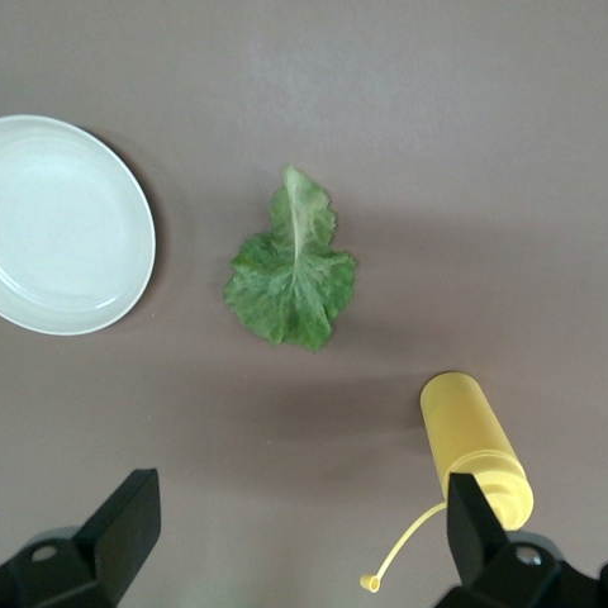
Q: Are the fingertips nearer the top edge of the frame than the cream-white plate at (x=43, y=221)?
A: no
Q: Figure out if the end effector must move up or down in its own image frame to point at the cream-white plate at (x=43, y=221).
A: up
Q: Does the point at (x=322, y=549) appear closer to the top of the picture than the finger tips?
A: no
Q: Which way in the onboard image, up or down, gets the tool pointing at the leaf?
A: up
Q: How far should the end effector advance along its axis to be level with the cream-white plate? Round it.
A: 31 cm
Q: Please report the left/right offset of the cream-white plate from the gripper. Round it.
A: left: 27 cm
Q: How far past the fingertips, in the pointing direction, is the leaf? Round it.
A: 31 cm
